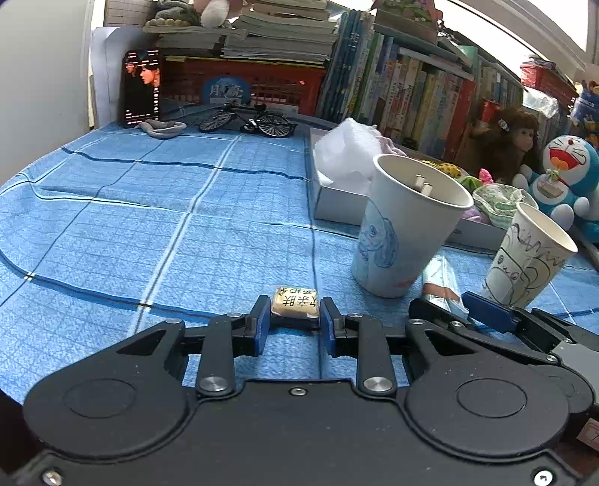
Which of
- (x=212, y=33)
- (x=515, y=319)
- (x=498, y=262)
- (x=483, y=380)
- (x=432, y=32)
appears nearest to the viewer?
(x=483, y=380)

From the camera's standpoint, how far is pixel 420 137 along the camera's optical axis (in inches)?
24.57

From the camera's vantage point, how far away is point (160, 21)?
388mm

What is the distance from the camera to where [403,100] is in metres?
0.569

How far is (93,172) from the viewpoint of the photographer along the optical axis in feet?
0.881

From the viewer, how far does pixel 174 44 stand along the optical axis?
0.451m

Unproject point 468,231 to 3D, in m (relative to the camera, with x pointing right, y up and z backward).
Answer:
(0.193, 0.006, -0.276)

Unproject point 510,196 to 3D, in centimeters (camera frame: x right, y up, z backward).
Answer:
(28.7, 5.4, -29.5)

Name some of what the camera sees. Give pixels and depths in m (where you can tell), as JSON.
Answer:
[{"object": "small tan wrapped packet", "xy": [295, 302], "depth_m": 0.163}, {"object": "phone", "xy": [142, 88], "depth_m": 0.429}, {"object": "Doraemon", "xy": [565, 172]}, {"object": "monkey", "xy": [502, 142], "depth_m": 0.498}, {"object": "toy bicycle", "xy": [249, 120], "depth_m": 0.476}]

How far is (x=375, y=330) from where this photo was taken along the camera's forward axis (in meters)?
0.089

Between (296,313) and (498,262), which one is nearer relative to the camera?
(296,313)

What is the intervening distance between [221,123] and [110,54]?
27.4cm

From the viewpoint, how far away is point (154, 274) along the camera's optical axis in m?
0.174

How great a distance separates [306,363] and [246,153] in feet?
0.983

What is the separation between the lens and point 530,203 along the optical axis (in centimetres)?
25.9

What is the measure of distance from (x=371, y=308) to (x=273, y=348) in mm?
79

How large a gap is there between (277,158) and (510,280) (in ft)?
1.053

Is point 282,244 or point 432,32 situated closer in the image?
point 282,244
